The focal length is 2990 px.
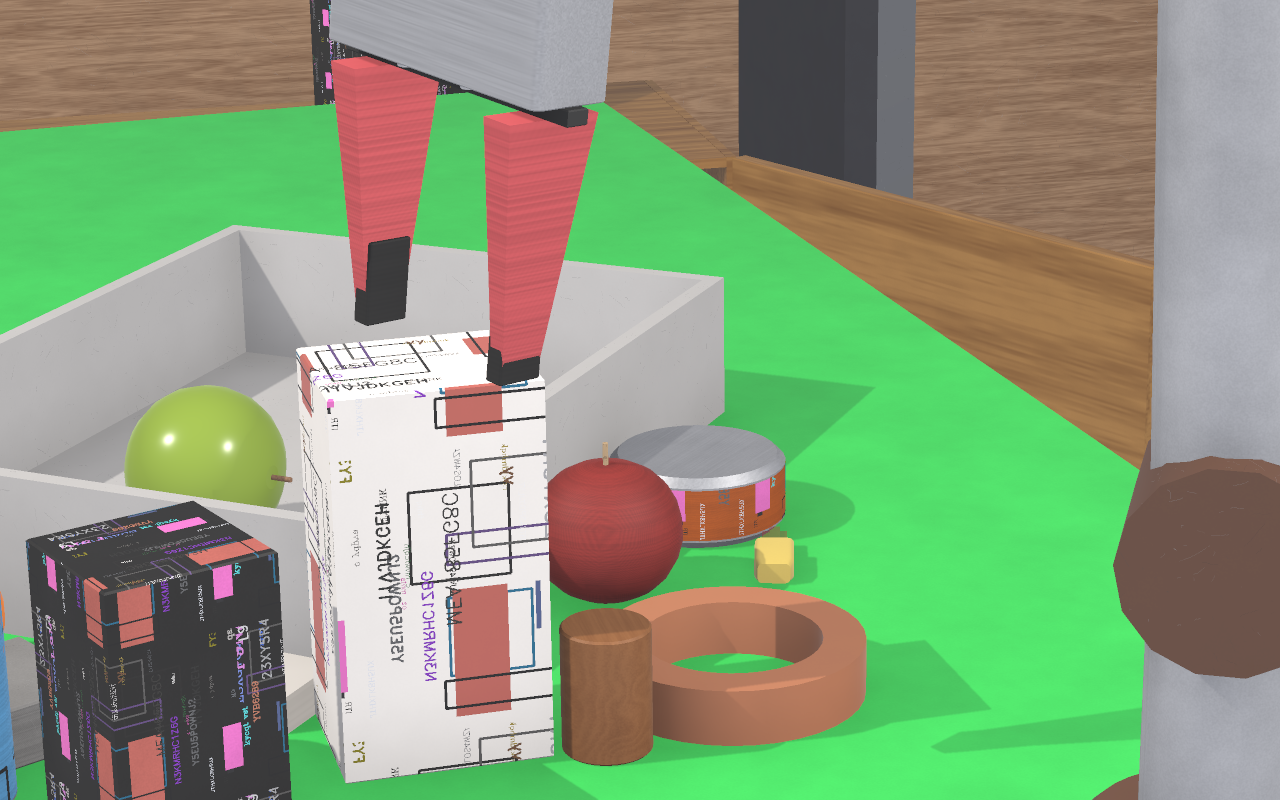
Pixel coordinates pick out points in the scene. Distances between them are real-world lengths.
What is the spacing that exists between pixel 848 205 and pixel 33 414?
0.913 metres

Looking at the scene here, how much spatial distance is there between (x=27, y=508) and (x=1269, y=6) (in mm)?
613

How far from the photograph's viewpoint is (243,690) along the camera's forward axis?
3.584ft

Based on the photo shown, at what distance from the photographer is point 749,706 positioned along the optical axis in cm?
120.0

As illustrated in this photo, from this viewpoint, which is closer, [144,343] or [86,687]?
[86,687]

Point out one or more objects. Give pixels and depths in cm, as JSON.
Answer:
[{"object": "box", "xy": [425, 556], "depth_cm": 115.6}, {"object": "plug", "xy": [774, 557], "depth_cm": 136.9}]

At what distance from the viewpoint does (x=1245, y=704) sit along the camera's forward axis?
101.4 centimetres

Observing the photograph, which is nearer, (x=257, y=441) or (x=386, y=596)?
(x=386, y=596)

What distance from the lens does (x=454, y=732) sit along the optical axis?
1182 mm

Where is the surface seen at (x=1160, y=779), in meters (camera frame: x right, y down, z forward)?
(0.181, 0.132, 1.038)

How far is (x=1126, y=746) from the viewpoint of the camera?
1.200m

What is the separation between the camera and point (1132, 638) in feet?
4.278

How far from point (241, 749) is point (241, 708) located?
1.6cm

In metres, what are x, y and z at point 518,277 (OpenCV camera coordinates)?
(-0.042, -0.042, 1.029)

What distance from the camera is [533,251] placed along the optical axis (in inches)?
40.52

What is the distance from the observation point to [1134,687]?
1255 mm

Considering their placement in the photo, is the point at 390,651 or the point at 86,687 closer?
the point at 86,687

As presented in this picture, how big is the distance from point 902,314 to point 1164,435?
77.0cm
